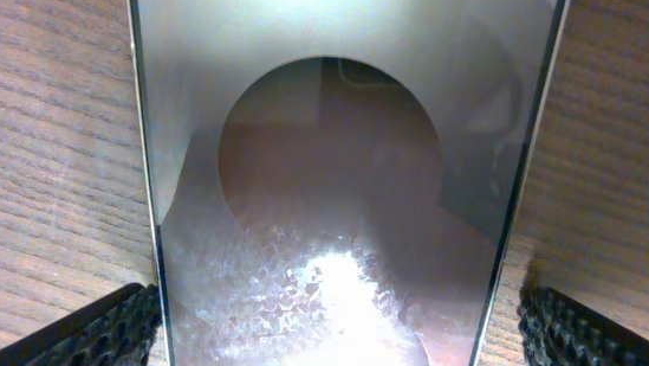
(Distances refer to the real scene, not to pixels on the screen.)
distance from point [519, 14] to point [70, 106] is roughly 97 mm
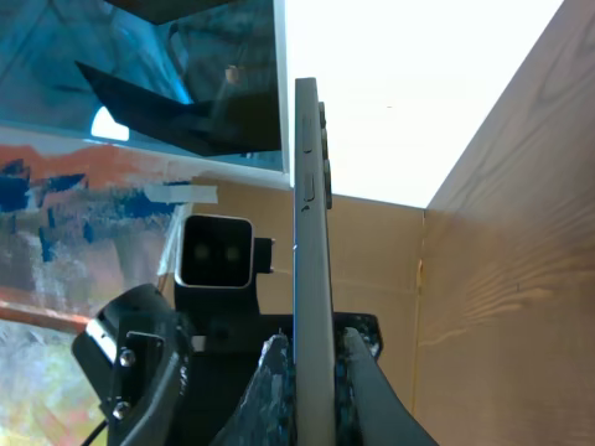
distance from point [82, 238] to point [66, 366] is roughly 291 mm
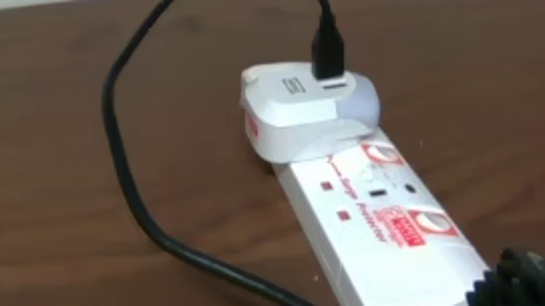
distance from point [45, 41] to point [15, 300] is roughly 281 mm
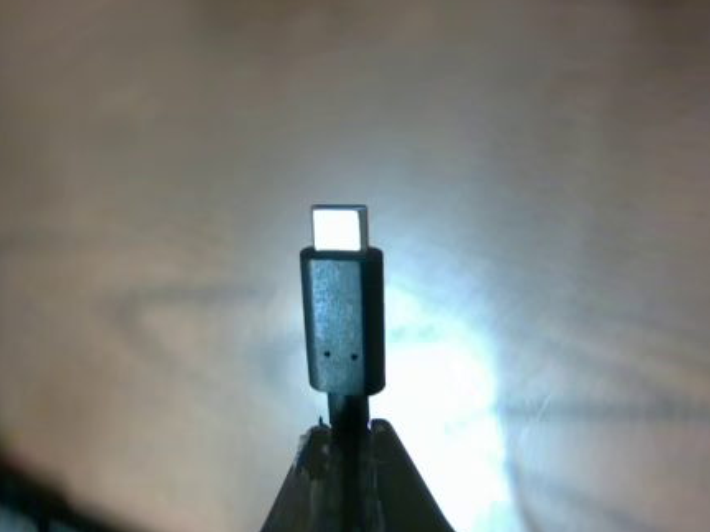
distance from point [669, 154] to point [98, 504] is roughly 395 mm
